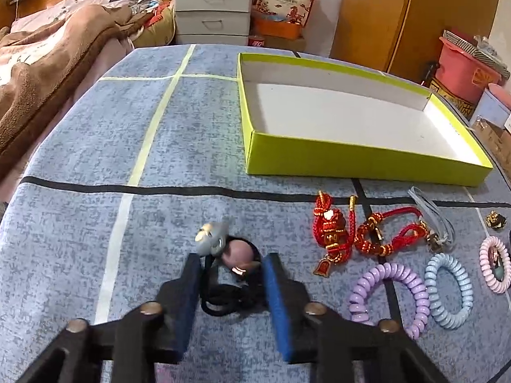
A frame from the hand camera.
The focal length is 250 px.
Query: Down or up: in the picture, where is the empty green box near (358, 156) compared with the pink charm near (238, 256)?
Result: Up
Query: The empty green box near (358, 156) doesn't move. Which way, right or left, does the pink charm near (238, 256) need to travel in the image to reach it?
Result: Right
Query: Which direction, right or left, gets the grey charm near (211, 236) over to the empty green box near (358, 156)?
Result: Right
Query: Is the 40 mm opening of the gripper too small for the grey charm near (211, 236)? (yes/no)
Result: No
